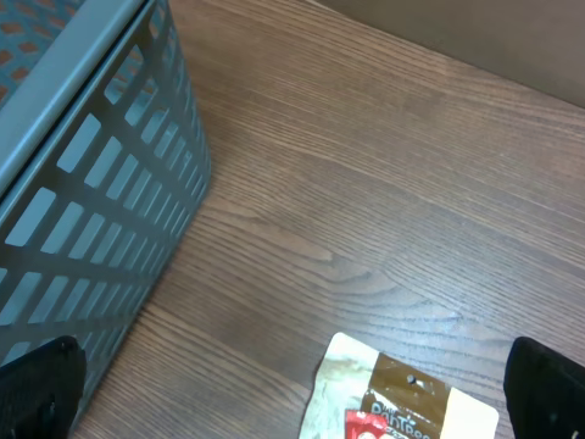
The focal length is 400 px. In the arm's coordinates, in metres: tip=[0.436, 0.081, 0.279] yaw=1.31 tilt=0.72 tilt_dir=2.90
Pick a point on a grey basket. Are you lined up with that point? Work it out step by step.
Grey basket: at (49, 226)
Spot straight below the gripper: (294, 336)
Offset right in the picture ~ -0.113 m
Offset up in the picture ~ 0.053 m
Picture right, in the arm's axes = (cos(yaw), sin(yaw)) = (cos(1.31), sin(1.31)) = (0.258, 0.966)
Picture up, in the arm's axes = (-sin(yaw), cos(yaw)) = (-0.966, 0.258)
Move = offset right * picture right + offset up * picture up = -0.113 * (0.258, 0.966) + 0.053 * (-0.966, 0.258) = (-0.080, -0.095) m
New position = tip + move = (0.436, 0.081) + (-0.080, -0.095) = (0.356, -0.014) m
Distance to move = sqrt((-0.080)**2 + (-0.095)**2) = 0.124 m
Lined up (within 0.02 m)? 0.124 >= 0.02, so no
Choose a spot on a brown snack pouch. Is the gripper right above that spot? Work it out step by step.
Brown snack pouch: at (366, 383)
Spot straight below the gripper: (294, 336)
Offset right in the picture ~ 0.063 m
Offset up in the picture ~ -0.039 m
Picture right, in the arm's axes = (cos(yaw), sin(yaw)) = (cos(1.31), sin(1.31)) = (0.258, 0.966)
Picture up, in the arm's axes = (-sin(yaw), cos(yaw)) = (-0.966, 0.258)
Move = offset right * picture right + offset up * picture up = 0.063 * (0.258, 0.966) + (-0.039) * (-0.966, 0.258) = (0.054, 0.051) m
New position = tip + move = (0.436, 0.081) + (0.054, 0.051) = (0.490, 0.132) m
Distance to move = sqrt(0.054**2 + 0.051**2) = 0.074 m
Lined up (within 0.02 m)? 0.074 >= 0.02, so no
